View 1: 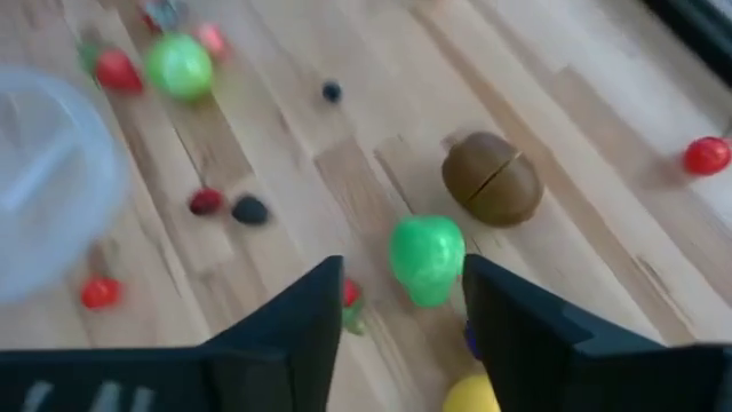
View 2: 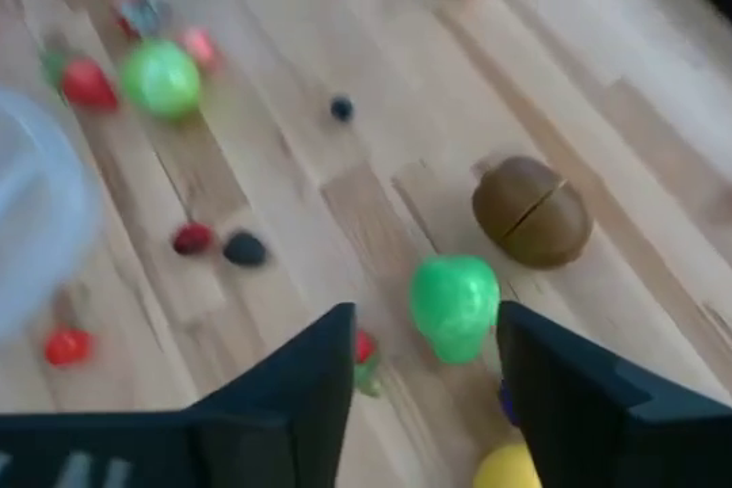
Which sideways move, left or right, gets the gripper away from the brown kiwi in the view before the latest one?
Left
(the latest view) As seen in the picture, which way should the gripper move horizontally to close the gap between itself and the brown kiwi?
Right
